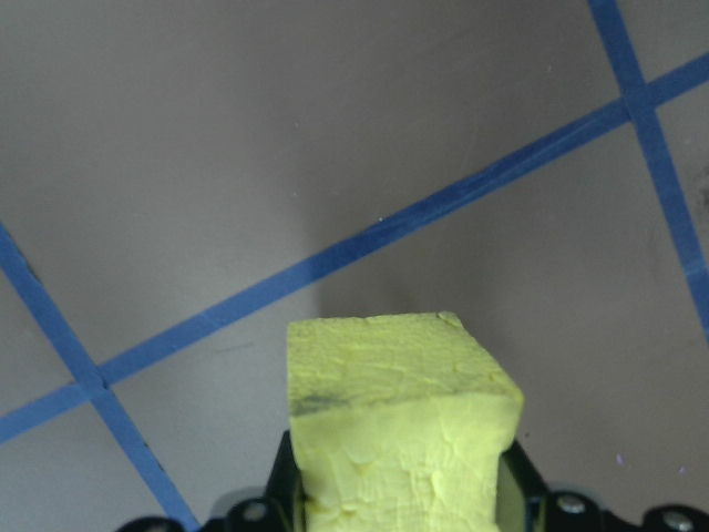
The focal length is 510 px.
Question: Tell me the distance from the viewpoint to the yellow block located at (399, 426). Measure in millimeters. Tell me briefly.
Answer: In this image, the depth of the yellow block located at (399, 426) is roughly 128 mm.

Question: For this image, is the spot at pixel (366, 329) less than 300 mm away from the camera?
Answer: yes

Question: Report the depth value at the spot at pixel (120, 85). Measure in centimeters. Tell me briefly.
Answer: The depth of the spot at pixel (120, 85) is 18 cm.

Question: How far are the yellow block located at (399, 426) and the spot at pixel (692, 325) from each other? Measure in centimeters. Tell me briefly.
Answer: Straight-line distance, the yellow block located at (399, 426) to the spot at pixel (692, 325): 16 cm.

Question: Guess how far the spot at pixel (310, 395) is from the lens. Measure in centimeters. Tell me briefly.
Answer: The z-distance from the camera to the spot at pixel (310, 395) is 13 cm.

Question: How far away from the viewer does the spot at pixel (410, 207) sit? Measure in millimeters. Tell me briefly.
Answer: Measured from the camera, the spot at pixel (410, 207) is 196 mm away.

